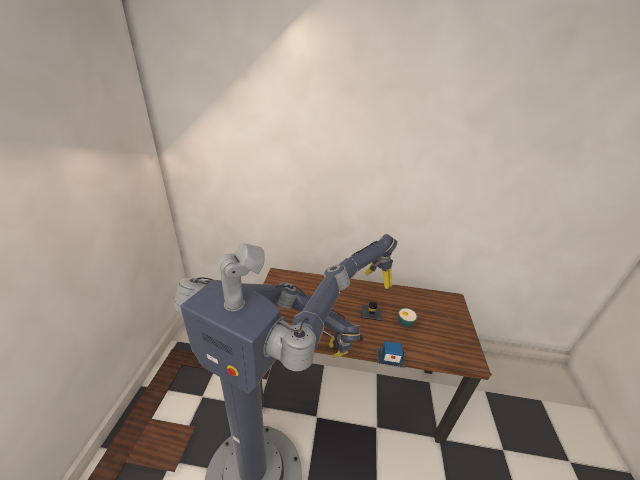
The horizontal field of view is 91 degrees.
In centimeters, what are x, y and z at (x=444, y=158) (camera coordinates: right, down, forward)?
(74.3, -48.6, 187.4)

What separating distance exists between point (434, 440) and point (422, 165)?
174.9cm

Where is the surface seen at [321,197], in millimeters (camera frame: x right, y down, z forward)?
(10, -288, 2128)

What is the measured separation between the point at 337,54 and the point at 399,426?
2296mm

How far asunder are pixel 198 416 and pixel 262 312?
59.21 inches

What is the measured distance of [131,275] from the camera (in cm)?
200.5

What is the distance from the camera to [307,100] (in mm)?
1808

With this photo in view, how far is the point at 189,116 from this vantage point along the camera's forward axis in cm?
195.6

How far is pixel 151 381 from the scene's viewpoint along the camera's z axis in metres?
2.227

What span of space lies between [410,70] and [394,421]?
2.156 meters

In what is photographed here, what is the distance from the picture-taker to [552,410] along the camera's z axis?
222.9cm

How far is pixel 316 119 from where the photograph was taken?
185.8 centimetres

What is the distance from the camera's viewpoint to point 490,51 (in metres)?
1.563

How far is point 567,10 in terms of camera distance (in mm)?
1440

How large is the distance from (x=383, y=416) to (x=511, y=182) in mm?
1720

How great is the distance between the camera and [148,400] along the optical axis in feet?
6.938

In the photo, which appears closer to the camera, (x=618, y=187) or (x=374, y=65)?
(x=374, y=65)

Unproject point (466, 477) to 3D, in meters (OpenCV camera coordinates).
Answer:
(0.866, 1.403, 1.855)

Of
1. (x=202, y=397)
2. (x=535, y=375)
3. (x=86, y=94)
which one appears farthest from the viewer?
(x=535, y=375)

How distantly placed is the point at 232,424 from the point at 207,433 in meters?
0.837

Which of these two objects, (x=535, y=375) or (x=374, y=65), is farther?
(x=535, y=375)

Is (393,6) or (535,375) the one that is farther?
(535,375)

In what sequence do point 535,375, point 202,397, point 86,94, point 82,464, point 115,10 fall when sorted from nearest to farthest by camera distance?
point 86,94
point 115,10
point 82,464
point 202,397
point 535,375
